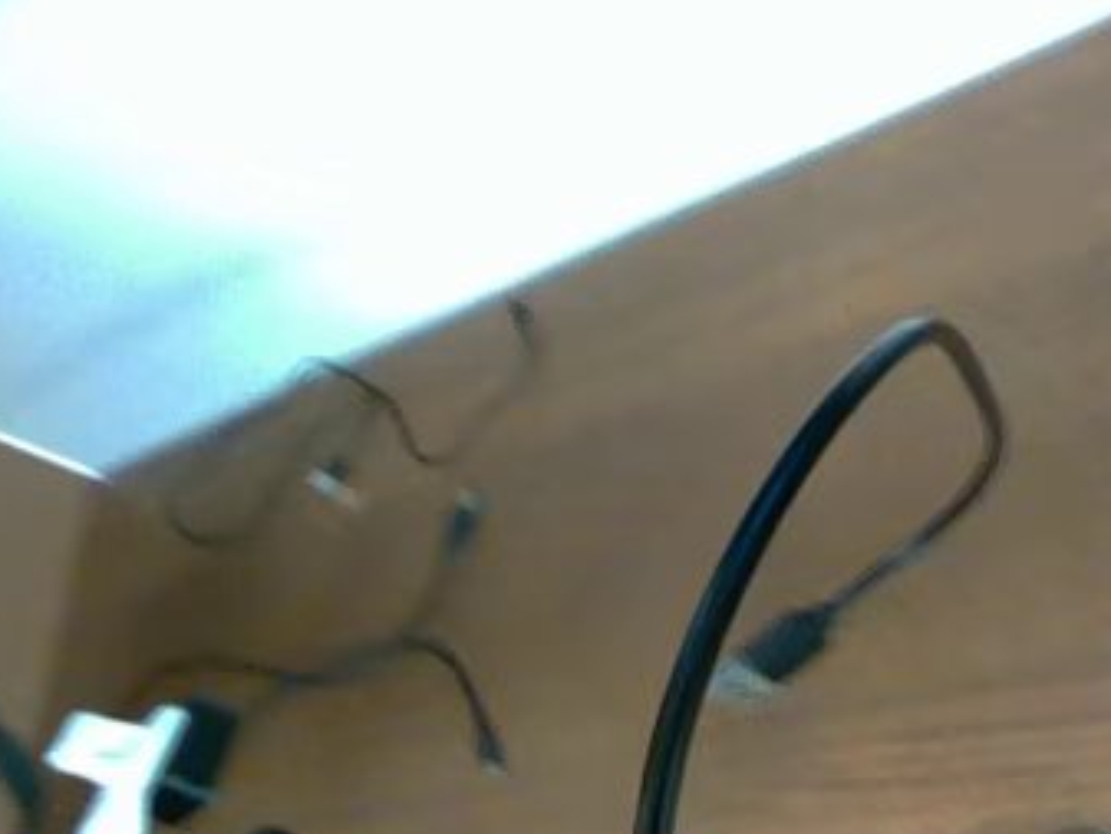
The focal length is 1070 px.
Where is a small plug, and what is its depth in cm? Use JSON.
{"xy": [786, 644], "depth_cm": 58.0}
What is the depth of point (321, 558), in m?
0.83
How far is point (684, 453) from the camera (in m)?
0.67
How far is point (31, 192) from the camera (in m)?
0.73
